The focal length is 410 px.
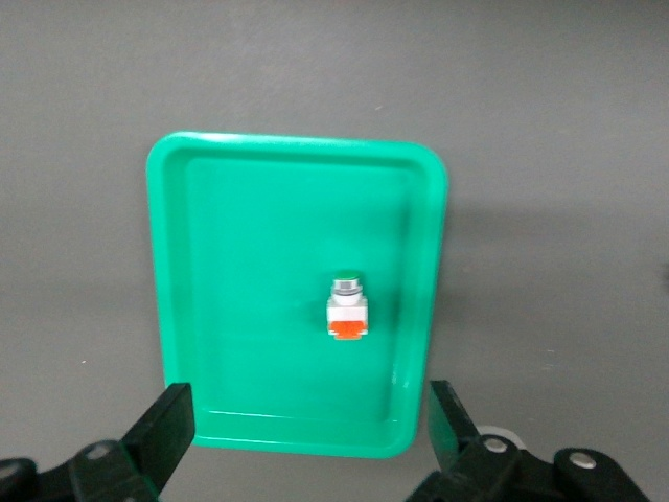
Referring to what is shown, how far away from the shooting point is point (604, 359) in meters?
0.422

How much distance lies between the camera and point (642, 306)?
0.403 metres

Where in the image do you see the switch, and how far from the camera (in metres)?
(348, 307), 0.382 metres

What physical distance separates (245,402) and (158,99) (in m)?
0.323

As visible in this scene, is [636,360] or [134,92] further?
[636,360]

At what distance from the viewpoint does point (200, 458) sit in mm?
479

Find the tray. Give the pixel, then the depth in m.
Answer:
(252, 209), 0.387 m

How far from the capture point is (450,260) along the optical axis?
0.396 metres

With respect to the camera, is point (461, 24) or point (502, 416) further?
point (502, 416)

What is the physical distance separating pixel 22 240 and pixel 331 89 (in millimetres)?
342

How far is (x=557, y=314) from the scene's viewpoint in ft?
1.340

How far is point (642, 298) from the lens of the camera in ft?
1.313

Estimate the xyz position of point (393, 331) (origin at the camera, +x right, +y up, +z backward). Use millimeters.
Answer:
(58, -78, -419)

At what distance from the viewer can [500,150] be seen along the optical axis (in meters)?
0.363

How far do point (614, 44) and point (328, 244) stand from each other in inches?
11.66

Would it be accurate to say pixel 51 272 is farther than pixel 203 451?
No

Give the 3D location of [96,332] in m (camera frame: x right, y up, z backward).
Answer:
(-0.260, -0.082, -0.433)

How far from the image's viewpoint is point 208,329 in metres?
0.427

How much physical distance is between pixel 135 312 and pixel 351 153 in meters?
0.280
